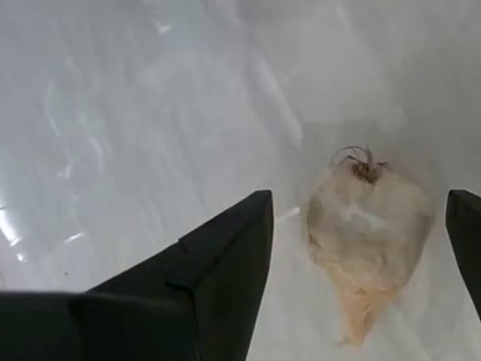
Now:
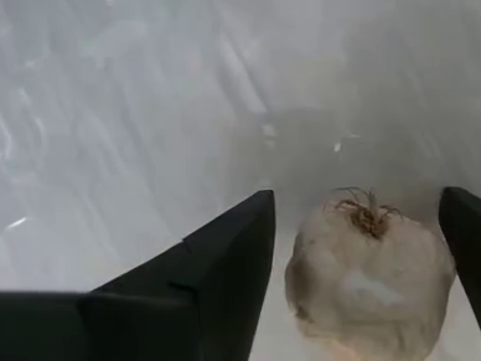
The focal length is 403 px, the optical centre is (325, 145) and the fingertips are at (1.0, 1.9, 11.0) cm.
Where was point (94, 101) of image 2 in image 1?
[148, 120]
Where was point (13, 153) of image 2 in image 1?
[73, 172]
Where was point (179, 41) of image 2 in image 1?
[221, 68]
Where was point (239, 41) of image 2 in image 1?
[277, 67]
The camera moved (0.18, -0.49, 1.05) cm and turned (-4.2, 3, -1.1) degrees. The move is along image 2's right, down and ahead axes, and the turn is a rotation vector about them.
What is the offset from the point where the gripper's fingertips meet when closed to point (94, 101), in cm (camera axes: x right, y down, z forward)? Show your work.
In image 1: (148, 120)
Lens distortion: small
Corrected for the turn = (148, 120) rotated by (4.2, -3, 1.1) degrees = (122, 85)
Parallax in x = 122 - 94 = 28 px
Pixels from centre = 122 - 325 = -203 px
Depth = (focal length · move right - pixels from centre · move ahead) / parallax = (403 · 0.18 - (-203) · 1.05) / 28 = (72.54 - (-213.15)) / 28 = 285.69 / 28 = 10.2 cm
Right of the camera = (x - centre x) · depth / focal length = (94 - 325) · 10.2 / 403 = -5.8 cm
Down from the camera = (y - centre y) · depth / focal length = (101 - 145) · 10.2 / 403 = -1.1 cm
Offset = (right, down, depth) - fingertips = (-5.8, -1.1, 10.2) - (1.0, 1.9, 11.0) = (-6.8, -3.0, -0.8) cm
Between the fingers? no
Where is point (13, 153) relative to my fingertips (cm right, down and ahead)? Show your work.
In image 1: (73, 172)
Lens distortion: small
Corrected for the turn = (73, 172) rotated by (4.2, -3, 1.1) degrees = (43, 138)
Parallax in x = 43 - 13 = 30 px
Pixels from centre = 43 - 325 = -282 px
Depth = (focal length · move right - pixels from centre · move ahead) / parallax = (403 · 0.18 - (-282) · 1.05) / 30 = (72.54 - (-296.1)) / 30 = 368.64 / 30 = 12.3 cm
Right of the camera ≈ -9.7 cm
Down from the camera ≈ 0.2 cm
Offset = (right, down, depth) - fingertips = (-9.7, 0.2, 12.3) - (1.0, 1.9, 11.0) = (-10.7, -1.7, 1.3) cm
Between the fingers? no
